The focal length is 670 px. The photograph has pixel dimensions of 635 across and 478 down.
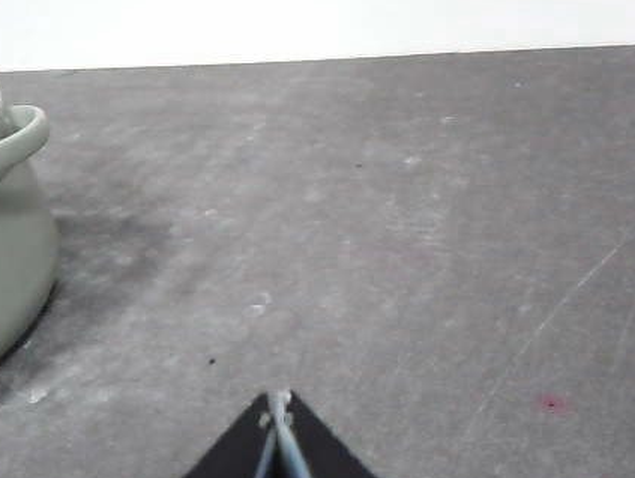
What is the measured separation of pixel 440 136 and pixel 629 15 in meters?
0.287

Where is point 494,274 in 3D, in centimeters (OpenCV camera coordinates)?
(9.7, 2.0, 37.9)

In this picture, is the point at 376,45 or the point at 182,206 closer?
the point at 182,206

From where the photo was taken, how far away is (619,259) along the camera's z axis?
1.248 feet

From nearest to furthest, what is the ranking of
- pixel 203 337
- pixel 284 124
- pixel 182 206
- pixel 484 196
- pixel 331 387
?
pixel 331 387 < pixel 203 337 < pixel 484 196 < pixel 182 206 < pixel 284 124

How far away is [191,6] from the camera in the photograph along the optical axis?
2.625ft

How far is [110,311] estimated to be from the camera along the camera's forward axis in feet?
1.256

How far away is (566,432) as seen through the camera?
0.277m

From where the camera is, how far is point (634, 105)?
56.8cm

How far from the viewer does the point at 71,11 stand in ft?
2.732

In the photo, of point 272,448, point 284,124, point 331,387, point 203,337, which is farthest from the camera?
point 284,124

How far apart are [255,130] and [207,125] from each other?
5.2 cm

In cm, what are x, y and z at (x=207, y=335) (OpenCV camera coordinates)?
(-5.8, 5.2, 35.5)

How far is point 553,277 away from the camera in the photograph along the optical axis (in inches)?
14.59

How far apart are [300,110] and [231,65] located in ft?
0.657

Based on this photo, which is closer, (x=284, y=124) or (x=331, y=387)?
(x=331, y=387)

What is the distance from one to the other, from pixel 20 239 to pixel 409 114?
1.221 feet

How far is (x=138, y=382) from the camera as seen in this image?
326 mm

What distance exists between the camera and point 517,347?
0.324 meters

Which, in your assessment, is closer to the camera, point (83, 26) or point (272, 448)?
point (272, 448)

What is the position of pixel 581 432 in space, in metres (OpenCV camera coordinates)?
(0.106, 0.078, 0.276)

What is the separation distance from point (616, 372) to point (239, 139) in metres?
0.383

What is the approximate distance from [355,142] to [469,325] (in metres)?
0.260
